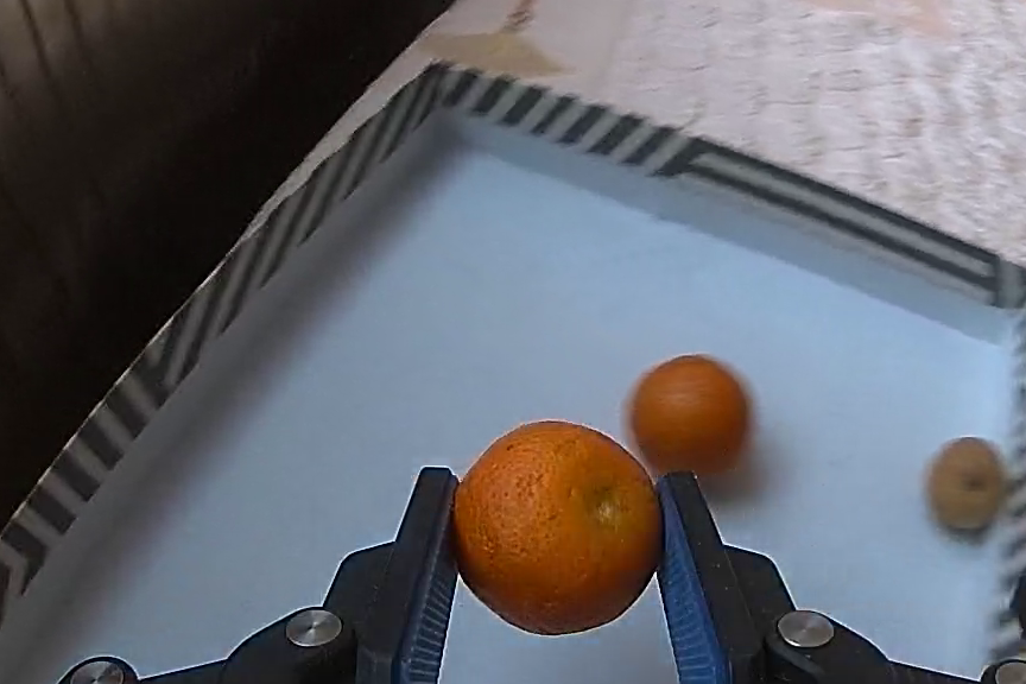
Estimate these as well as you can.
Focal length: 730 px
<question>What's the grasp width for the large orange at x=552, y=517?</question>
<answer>Around 3.2 cm.</answer>
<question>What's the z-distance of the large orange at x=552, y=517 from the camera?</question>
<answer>Around 10.3 cm.</answer>
